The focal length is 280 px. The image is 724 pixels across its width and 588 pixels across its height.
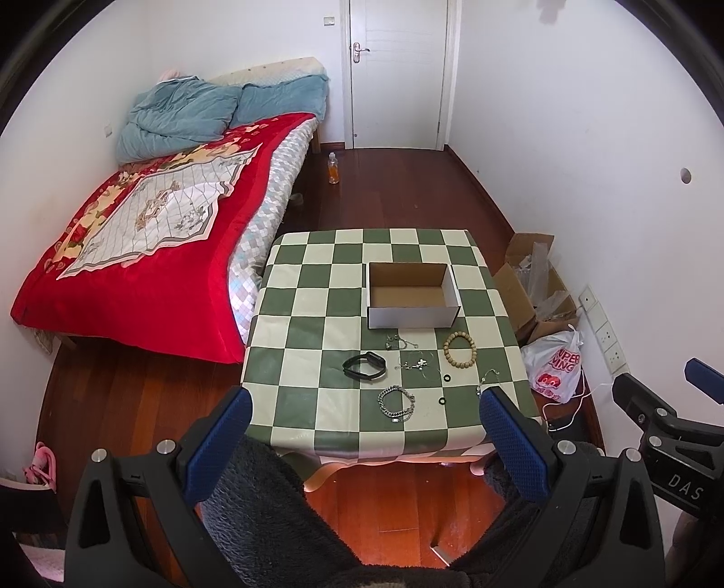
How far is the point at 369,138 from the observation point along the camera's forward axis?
2241mm

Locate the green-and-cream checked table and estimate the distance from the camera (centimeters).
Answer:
(317, 290), 63.8 centimeters

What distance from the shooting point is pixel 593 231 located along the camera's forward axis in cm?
76.8

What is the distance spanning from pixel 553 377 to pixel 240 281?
1047 mm

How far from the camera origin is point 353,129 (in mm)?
2156

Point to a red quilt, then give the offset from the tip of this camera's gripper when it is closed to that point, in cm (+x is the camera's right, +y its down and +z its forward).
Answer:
(136, 235), offset (-87.0, -30.6, 64.3)

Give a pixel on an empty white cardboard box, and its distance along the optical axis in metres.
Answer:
(412, 294), 0.626 metres

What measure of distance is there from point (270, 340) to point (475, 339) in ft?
1.411

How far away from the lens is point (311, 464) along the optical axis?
47.4 centimetres

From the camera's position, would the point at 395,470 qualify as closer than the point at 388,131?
Yes

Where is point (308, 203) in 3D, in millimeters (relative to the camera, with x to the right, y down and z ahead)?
(-358, -673, 1696)

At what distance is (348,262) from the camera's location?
2.280 ft

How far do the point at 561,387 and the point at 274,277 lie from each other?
102.4 centimetres

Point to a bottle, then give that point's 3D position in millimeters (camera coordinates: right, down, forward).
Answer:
(334,168), at (-205, -971, 1768)

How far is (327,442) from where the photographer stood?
42.7 centimetres

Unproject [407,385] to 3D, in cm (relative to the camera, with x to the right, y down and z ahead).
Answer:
(8.1, 14.5, 49.5)

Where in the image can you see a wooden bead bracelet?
(459, 346)

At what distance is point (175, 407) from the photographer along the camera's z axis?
866 mm

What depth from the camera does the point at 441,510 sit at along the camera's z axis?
0.672 metres

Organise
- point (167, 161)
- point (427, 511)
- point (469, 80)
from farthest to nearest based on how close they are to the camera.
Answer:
point (469, 80), point (167, 161), point (427, 511)

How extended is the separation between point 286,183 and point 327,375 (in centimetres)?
85.8

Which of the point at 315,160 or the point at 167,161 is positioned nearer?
the point at 167,161

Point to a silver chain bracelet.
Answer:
(397, 403)
